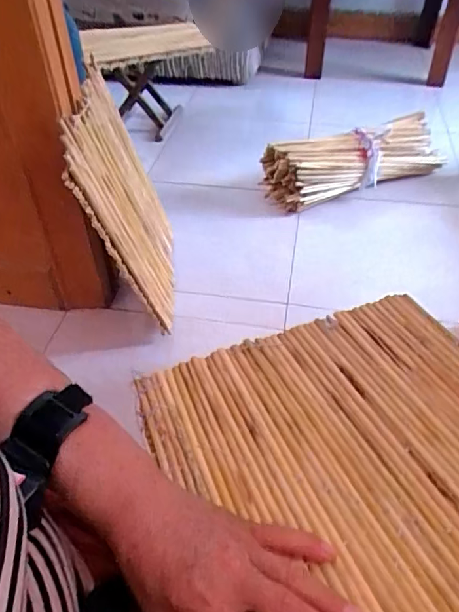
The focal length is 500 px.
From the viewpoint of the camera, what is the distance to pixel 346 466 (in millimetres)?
397

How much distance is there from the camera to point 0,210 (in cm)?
102.2

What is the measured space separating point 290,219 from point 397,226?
1.011 ft

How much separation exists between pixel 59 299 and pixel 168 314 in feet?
0.83

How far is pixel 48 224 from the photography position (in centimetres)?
102.6

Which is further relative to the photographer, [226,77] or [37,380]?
[226,77]

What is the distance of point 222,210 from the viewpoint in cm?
145.3

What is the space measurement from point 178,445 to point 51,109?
26.64 inches

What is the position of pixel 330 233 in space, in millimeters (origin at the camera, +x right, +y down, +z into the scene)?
(278, -198, 1370)

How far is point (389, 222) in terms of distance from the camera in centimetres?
140.6

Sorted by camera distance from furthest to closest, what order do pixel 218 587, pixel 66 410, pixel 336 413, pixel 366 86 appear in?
pixel 366 86 → pixel 336 413 → pixel 66 410 → pixel 218 587

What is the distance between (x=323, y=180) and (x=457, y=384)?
0.98 metres

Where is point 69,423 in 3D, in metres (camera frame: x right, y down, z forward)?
(-0.108, 0.079, 0.338)

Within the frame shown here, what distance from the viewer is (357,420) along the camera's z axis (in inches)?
16.96

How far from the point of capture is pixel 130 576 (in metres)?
0.32

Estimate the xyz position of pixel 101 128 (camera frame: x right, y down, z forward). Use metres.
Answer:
(-0.261, -0.361, 1.016)

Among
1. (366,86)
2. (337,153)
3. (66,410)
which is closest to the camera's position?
(66,410)

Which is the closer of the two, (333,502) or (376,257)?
(333,502)

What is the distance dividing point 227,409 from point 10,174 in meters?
0.75

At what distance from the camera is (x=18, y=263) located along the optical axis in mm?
1082

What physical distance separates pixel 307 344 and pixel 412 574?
8.97 inches

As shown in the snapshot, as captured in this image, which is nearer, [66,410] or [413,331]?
[66,410]

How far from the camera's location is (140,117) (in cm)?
172.4
